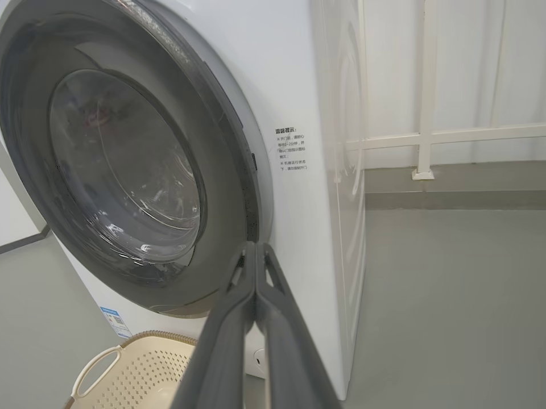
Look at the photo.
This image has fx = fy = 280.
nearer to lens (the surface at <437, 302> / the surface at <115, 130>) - The surface at <115, 130>
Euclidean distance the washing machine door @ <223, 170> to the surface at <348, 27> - 27.8 cm
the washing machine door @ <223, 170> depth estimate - 27.7 cm
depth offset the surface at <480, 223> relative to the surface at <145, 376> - 37.2 cm
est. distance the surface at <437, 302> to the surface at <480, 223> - 39.8 cm
